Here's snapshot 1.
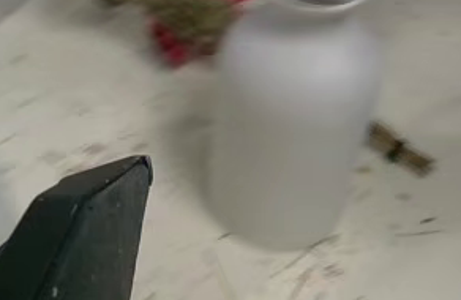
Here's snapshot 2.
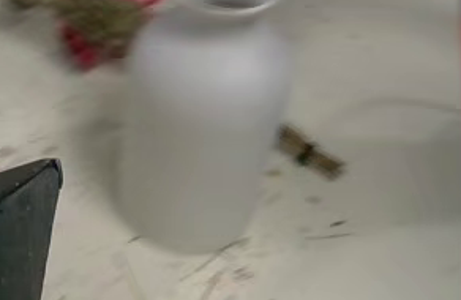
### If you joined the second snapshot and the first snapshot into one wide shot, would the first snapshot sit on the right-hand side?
no

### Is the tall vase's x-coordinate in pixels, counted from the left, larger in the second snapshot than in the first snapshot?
no

